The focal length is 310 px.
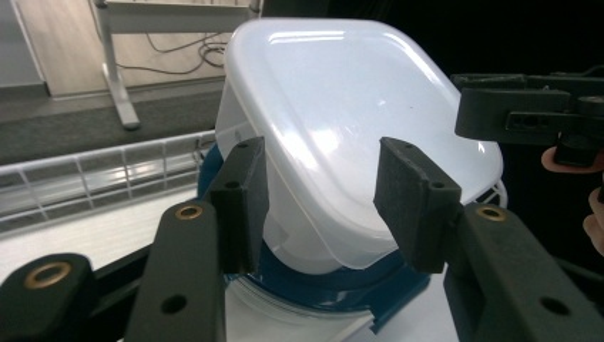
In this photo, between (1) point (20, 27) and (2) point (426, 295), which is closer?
(2) point (426, 295)

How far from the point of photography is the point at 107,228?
21.3cm

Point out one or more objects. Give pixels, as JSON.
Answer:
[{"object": "tub", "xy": [335, 127]}]

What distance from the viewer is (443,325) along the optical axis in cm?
45.1

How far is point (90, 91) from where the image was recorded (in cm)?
146.6

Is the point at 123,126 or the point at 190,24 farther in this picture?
the point at 190,24

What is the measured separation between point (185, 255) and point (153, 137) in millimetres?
1493

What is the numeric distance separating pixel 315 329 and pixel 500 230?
0.166 m

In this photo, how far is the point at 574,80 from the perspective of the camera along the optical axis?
0.168 meters

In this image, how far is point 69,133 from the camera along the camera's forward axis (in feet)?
4.175

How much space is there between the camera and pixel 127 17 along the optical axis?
4.557 ft

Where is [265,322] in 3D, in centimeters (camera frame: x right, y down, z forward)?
(-2.3, 9.6, 19.5)

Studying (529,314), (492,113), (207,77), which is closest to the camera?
(529,314)

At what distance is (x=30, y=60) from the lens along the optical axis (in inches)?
48.78

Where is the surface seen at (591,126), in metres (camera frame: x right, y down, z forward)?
(0.118, -0.018, 0.125)

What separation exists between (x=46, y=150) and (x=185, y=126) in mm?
548

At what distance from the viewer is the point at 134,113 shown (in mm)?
1410

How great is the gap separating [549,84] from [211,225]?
0.203 metres
